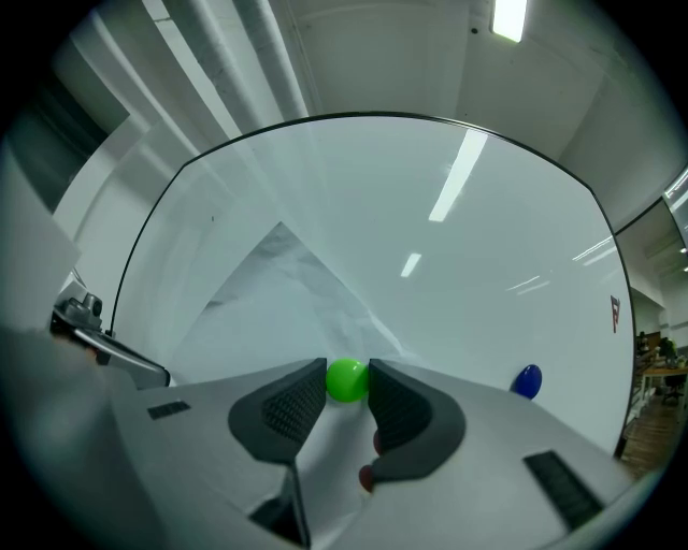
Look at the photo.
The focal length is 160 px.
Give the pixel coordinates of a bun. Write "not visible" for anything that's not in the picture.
not visible
